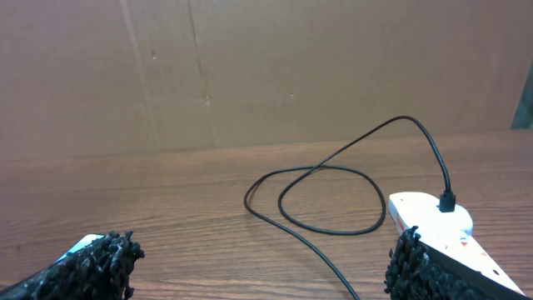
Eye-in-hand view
1. 6.8cm forward along the gripper axis — would that still leave it short of the black plug? (Y/N)
Y.
2. How much left-right adjustment before the fingers are lined up with the black plug?
Right: 19.5cm.
